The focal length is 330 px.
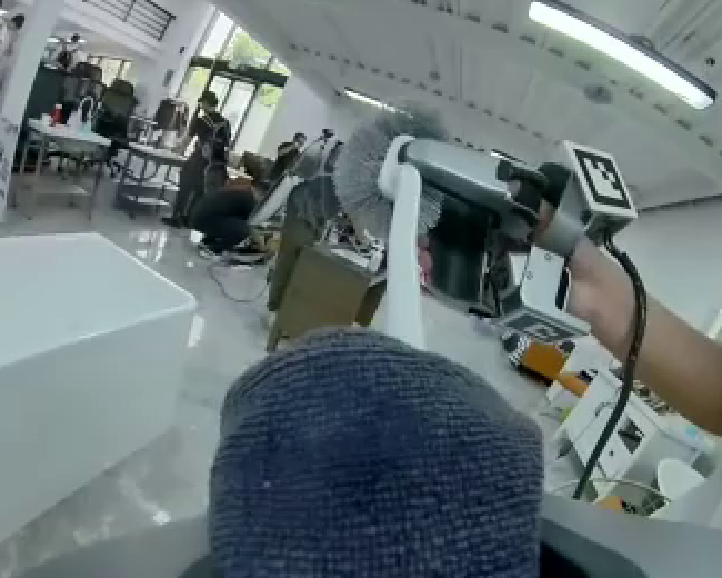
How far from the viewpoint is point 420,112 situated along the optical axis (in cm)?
22.6

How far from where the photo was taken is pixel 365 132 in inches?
9.06

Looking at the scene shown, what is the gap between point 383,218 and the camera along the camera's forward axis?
0.738ft

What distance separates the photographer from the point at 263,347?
6.355 ft

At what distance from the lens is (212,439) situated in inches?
45.64

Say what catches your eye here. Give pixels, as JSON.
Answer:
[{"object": "handle", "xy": [400, 250]}]
